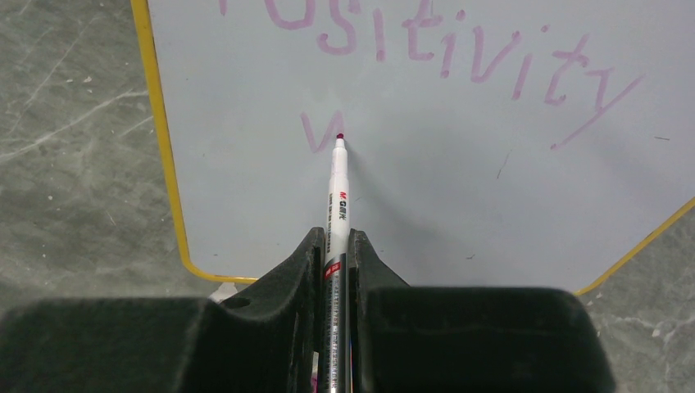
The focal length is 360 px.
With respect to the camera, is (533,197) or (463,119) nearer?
(463,119)

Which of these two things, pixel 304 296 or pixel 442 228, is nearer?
pixel 304 296

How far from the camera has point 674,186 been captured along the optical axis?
8.88 inches

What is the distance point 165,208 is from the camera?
292 millimetres

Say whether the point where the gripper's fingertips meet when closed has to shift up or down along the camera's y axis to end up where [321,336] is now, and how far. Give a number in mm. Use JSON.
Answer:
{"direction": "down", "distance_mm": 25}

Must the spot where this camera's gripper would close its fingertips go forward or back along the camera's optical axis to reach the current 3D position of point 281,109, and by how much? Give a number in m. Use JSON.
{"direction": "forward", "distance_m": 0.026}

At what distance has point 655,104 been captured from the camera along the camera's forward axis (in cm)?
18.3

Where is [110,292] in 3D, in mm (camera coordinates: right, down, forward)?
(-188, 75, 271)

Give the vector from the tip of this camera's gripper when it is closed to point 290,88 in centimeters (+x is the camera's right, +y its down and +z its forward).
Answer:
(-2.4, -6.9, 1.9)

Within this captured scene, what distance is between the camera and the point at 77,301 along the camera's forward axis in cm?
3.6

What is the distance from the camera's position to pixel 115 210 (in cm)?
28.3

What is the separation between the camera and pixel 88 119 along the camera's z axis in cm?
29.1

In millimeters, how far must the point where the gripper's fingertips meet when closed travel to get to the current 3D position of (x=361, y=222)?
88

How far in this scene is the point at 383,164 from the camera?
0.204m

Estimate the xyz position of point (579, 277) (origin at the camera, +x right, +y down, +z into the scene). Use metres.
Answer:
(0.194, 0.071, 0.302)

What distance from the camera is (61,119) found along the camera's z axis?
287 millimetres

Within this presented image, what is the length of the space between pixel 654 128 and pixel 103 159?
1.256 ft

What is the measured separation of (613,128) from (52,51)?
0.418 meters

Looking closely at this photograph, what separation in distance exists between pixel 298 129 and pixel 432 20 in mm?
81

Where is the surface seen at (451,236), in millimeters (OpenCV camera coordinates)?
(69, 29, 253)

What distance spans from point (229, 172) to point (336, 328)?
0.414 feet

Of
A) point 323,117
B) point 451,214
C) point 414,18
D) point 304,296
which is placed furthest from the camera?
point 451,214

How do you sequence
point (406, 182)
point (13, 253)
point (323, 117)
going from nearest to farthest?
1. point (323, 117)
2. point (406, 182)
3. point (13, 253)

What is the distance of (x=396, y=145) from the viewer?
195 mm

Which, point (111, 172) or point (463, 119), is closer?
point (463, 119)

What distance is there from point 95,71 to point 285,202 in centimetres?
22.5

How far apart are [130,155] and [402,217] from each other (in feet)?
0.754
